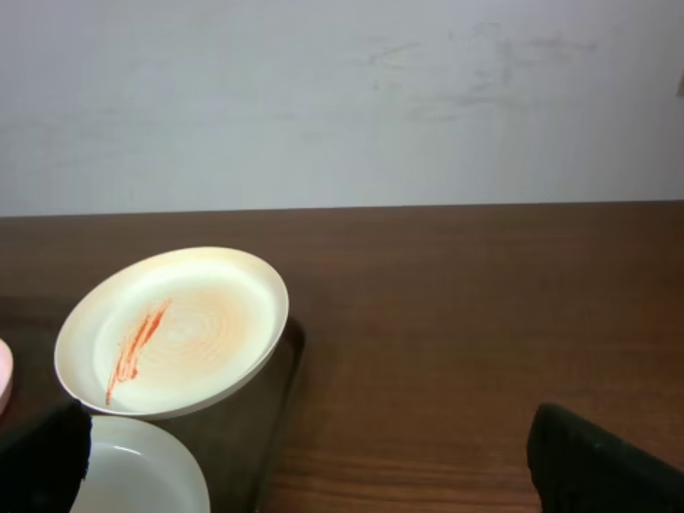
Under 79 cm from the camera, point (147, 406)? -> yes
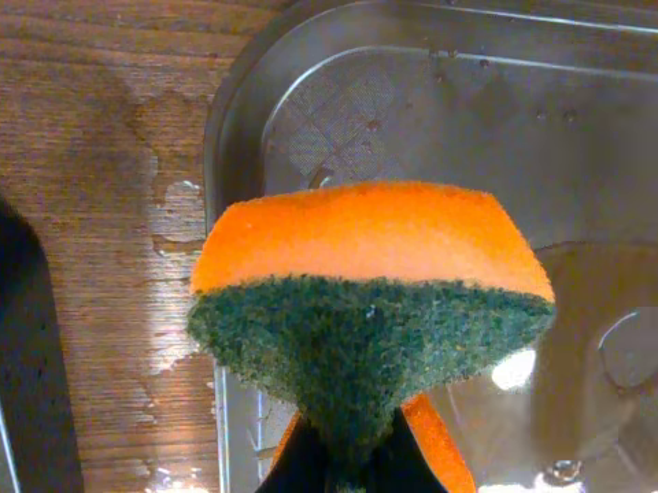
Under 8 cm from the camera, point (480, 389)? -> no
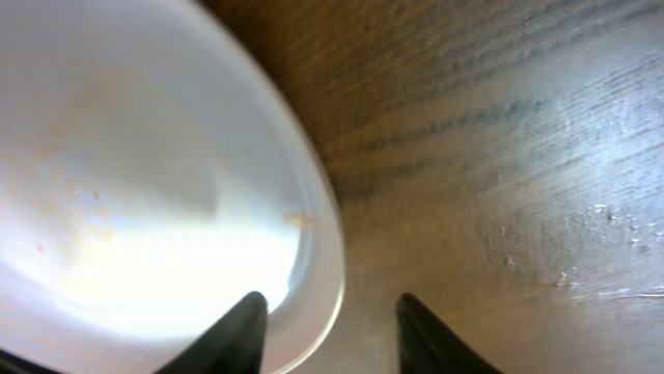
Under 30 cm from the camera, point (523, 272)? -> yes
